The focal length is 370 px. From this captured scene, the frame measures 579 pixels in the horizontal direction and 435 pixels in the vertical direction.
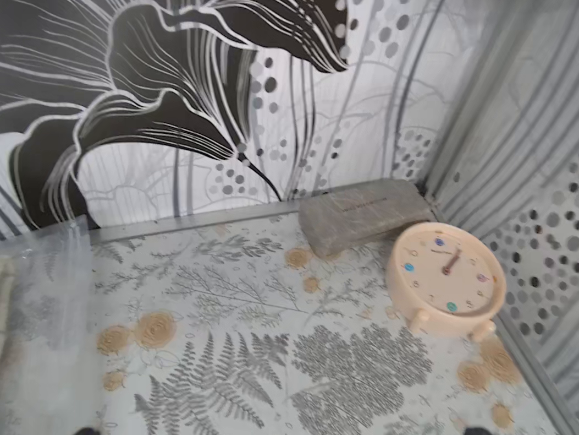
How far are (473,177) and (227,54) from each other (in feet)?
1.168

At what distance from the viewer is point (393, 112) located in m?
0.480

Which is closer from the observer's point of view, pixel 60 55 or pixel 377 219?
pixel 60 55

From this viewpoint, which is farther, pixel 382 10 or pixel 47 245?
pixel 47 245

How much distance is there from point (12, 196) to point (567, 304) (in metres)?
0.619

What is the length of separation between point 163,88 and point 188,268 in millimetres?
182

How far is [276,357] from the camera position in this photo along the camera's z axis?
36.6 cm

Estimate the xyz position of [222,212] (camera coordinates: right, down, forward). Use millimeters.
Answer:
(-90, -5, 496)

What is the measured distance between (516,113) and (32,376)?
0.571 metres

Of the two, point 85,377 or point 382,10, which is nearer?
point 85,377

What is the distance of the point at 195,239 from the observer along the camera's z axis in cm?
44.6

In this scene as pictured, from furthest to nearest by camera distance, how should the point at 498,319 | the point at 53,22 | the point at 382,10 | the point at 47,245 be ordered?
the point at 498,319 → the point at 47,245 → the point at 382,10 → the point at 53,22

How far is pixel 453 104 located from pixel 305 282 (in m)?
0.291

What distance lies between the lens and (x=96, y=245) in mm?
430

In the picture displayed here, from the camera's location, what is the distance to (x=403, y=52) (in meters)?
0.427

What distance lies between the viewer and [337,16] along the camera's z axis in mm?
379

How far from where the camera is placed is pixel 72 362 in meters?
0.343

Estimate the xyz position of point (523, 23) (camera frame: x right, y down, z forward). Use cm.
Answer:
(25.1, -19.3, 41.2)

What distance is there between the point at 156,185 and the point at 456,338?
38.0 centimetres

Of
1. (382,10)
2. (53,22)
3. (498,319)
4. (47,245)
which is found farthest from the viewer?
(498,319)

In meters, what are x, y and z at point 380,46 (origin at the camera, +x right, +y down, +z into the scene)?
(0.099, -0.172, 0.414)

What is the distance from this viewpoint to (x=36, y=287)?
38.8 centimetres

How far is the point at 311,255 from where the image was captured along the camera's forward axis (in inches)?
17.66
